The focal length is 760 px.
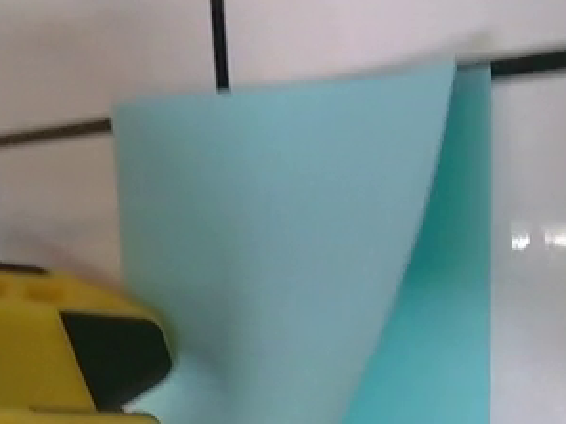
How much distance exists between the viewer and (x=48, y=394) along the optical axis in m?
0.169

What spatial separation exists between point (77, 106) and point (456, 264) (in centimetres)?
10.9

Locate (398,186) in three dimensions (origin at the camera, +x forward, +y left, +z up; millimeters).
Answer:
(131, -20, 4)

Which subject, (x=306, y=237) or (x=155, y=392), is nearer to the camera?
(x=306, y=237)

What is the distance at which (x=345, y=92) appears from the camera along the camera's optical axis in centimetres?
13.7

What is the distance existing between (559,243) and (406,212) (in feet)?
0.090

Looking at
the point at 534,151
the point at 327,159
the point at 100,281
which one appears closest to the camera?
the point at 534,151

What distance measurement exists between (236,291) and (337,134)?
0.138 feet

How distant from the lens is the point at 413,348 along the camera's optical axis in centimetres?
13.1

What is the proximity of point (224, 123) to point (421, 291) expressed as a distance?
0.182 feet

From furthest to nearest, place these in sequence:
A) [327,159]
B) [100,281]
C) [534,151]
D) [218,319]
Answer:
[100,281], [218,319], [327,159], [534,151]

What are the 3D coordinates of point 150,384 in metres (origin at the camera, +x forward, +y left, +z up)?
(0.172, 0.030, -0.040)

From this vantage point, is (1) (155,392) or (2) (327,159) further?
(1) (155,392)

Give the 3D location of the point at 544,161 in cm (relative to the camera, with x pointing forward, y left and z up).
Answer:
(11.3, -3.9, 0.8)

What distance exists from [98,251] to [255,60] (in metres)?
0.069

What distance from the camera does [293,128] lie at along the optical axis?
145mm

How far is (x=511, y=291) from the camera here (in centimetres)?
11.8

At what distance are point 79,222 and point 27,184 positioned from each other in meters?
0.025

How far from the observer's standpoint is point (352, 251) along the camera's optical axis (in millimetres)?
138

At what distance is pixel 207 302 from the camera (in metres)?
0.165

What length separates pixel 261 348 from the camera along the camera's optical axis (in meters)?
0.156

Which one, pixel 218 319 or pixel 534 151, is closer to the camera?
pixel 534 151

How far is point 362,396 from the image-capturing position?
5.48 inches
